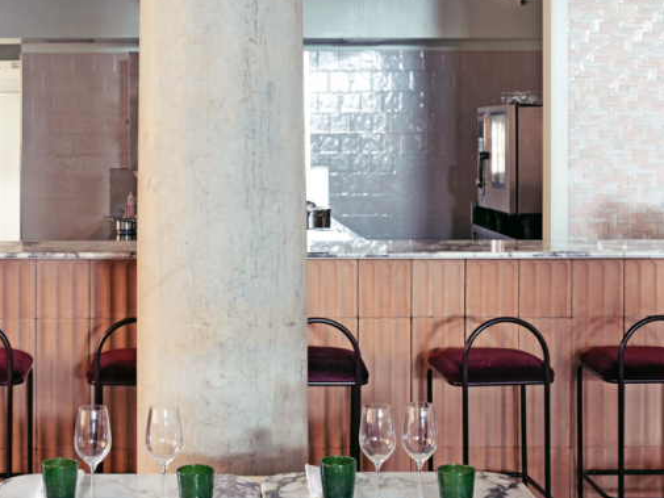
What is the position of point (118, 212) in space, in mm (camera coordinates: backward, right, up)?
(-7749, -1636, 280)

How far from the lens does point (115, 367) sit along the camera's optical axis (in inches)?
143

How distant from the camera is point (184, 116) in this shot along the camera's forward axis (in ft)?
9.49

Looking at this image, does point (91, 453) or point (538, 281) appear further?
point (538, 281)

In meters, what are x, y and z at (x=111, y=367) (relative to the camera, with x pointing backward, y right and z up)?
(-3.63, -0.79, -0.42)

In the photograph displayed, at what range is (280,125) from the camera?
2.94 meters

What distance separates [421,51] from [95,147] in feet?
8.93

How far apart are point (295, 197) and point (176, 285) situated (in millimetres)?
432

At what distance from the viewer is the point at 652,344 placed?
13.9ft

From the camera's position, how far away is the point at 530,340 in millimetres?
4158

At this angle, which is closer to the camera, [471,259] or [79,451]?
[79,451]

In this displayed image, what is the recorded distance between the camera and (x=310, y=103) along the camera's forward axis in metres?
8.19

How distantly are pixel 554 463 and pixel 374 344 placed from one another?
833 mm

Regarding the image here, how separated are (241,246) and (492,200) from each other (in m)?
5.10

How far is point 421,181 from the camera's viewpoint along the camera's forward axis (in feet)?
27.6

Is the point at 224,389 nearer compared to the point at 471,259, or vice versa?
the point at 224,389

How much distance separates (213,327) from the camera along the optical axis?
2.96 m

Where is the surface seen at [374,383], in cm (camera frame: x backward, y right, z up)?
(-408, 16, -52)

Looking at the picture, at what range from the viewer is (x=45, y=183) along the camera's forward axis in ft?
25.2

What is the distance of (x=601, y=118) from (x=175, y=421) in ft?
11.5

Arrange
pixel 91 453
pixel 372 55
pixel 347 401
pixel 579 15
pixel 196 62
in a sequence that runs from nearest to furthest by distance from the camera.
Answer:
pixel 91 453
pixel 196 62
pixel 347 401
pixel 579 15
pixel 372 55

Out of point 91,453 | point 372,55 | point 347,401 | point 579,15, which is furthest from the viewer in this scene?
point 372,55

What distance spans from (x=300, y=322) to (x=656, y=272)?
1.74 meters
